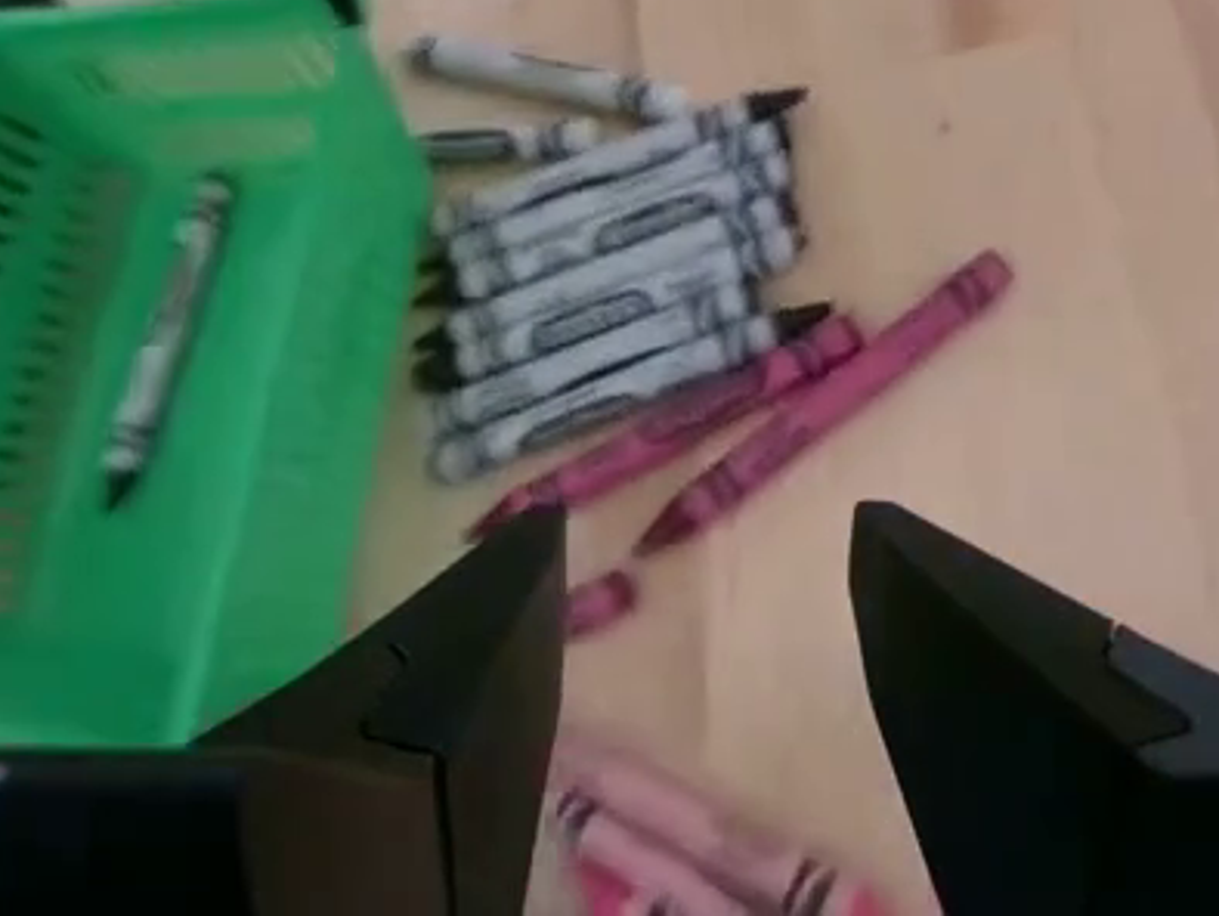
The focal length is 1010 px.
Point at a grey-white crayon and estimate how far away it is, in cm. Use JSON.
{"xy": [478, 63], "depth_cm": 24.8}
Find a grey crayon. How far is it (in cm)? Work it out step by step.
Pixel: (635, 153)
Endpoints: (434, 224), (802, 93)
Span in the image = √((802 − 434)² + (224 − 93)²) = 391 px
Actual span ≈ 8.9 cm
Depth = focal length × actual span / span in the image = 1010 × 8.9 / 391 = 23.0 cm
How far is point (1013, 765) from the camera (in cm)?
7.2
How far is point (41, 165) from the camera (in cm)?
25.2
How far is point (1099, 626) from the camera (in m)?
0.075
